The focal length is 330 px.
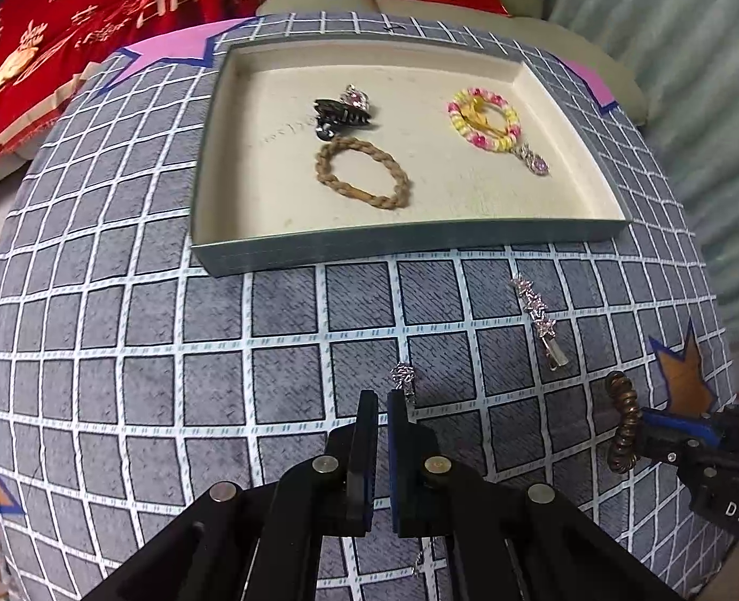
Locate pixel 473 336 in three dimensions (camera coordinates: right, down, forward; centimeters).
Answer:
(5.7, 2.0, 17.3)

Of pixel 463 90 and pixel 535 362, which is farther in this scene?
pixel 463 90

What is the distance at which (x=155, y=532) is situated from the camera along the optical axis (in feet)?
0.372

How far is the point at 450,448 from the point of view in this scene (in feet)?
0.493

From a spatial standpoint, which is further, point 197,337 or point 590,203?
point 590,203

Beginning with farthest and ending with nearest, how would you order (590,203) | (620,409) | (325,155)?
(590,203)
(325,155)
(620,409)

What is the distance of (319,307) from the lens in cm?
16.8

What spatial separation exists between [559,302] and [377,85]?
0.222m

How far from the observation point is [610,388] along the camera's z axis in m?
0.125

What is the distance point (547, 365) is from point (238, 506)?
177mm

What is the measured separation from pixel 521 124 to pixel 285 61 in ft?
0.719

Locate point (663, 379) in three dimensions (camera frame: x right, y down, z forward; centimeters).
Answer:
(23.9, 6.1, 18.3)

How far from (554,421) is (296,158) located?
0.227 metres

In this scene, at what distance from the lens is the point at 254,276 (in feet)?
0.555

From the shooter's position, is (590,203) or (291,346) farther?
(590,203)

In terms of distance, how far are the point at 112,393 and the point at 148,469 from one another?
0.046m

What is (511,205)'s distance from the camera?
0.679 ft

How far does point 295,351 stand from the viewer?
6.21 inches

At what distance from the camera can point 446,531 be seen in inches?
2.34

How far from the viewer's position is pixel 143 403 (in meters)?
0.137

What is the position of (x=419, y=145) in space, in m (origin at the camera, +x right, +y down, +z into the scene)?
(0.034, -0.110, 0.213)

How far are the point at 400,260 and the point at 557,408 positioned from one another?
12.8 cm

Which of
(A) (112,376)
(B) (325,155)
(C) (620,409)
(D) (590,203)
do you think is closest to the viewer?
(C) (620,409)
